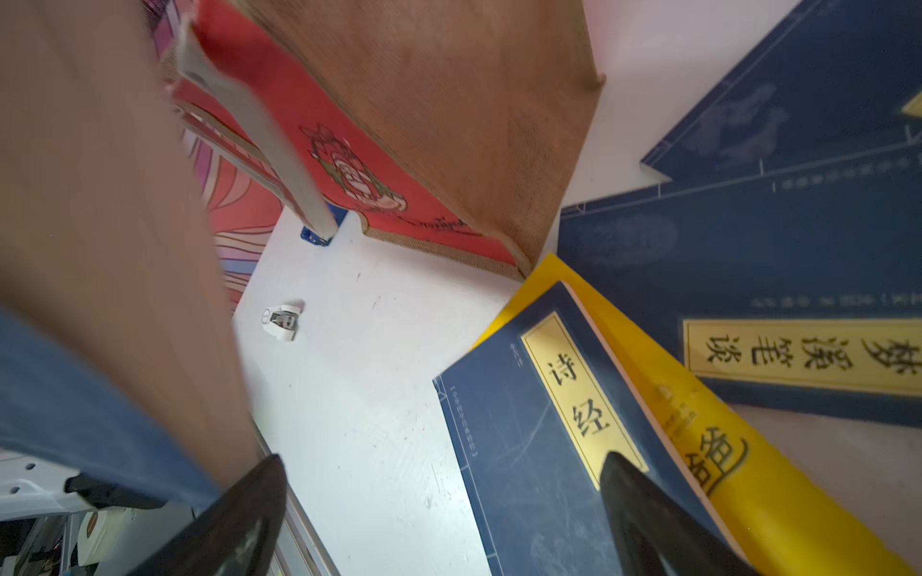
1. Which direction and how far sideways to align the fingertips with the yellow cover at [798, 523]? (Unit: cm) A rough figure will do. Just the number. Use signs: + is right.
15
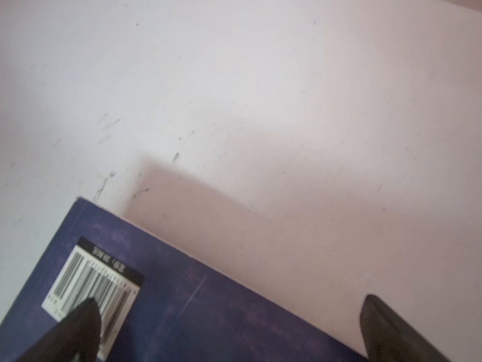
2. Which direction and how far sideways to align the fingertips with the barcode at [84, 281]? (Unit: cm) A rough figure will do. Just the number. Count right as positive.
-6
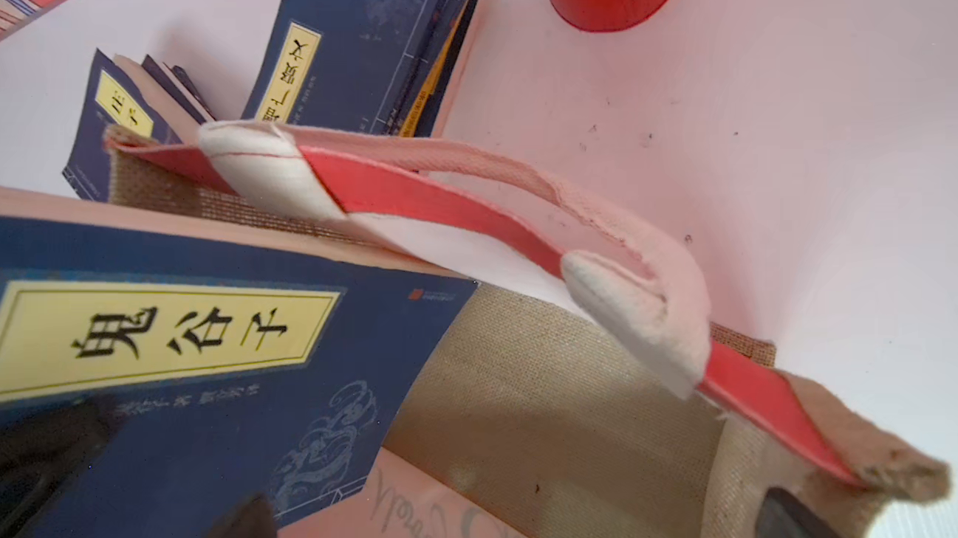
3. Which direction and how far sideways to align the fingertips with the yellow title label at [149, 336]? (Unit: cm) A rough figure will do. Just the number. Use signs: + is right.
-11
